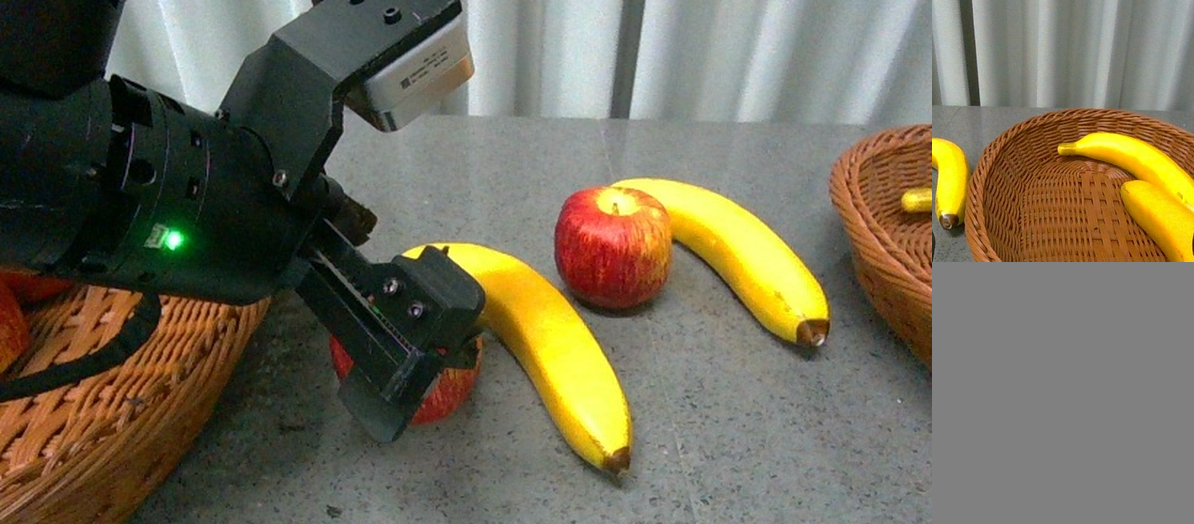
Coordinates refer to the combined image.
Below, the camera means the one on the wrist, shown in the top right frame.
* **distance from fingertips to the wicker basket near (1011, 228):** 21.1 centimeters
